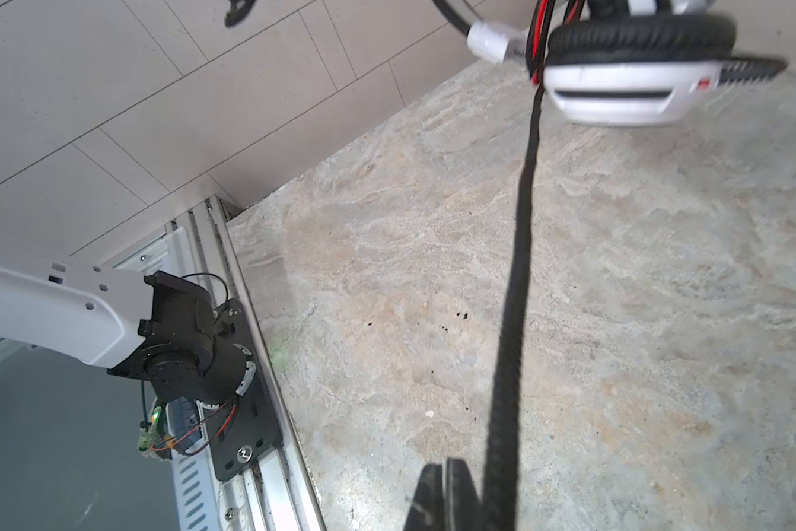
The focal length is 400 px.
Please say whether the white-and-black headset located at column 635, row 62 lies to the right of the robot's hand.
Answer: Yes.
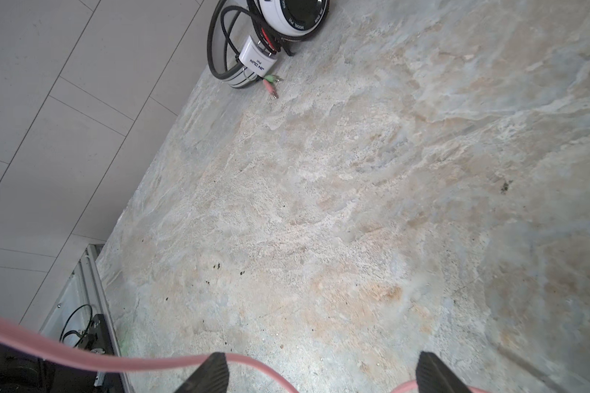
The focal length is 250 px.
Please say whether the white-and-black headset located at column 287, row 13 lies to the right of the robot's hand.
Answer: No.
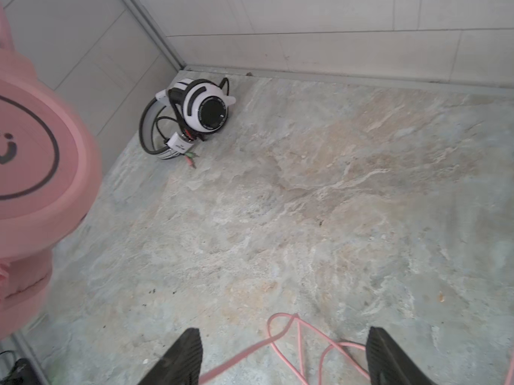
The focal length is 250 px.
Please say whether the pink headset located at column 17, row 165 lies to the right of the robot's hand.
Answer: No.
